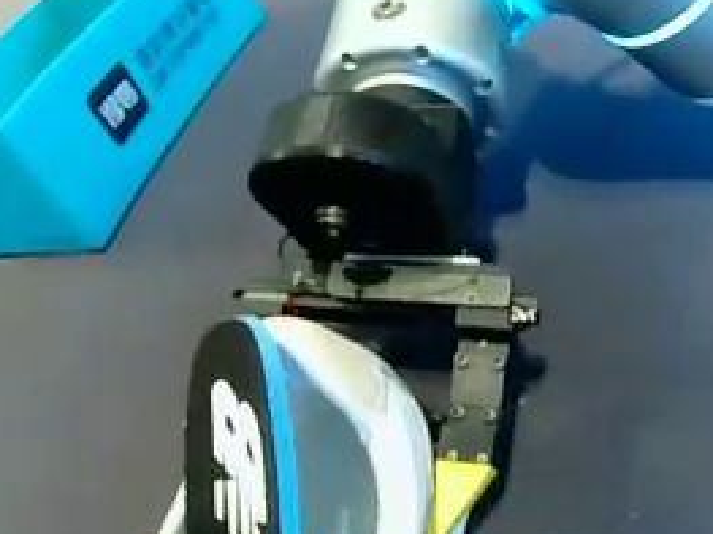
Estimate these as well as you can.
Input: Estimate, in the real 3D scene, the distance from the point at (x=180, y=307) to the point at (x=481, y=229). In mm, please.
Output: Just about 197 millimetres.
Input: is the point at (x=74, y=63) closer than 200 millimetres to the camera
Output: No
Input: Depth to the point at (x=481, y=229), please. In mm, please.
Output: 331 millimetres or so.
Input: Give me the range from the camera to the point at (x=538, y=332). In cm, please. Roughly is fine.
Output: Roughly 28 centimetres.
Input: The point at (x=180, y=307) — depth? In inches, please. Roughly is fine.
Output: Around 14 inches.
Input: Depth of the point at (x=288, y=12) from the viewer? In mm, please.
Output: I'd say 630 millimetres.
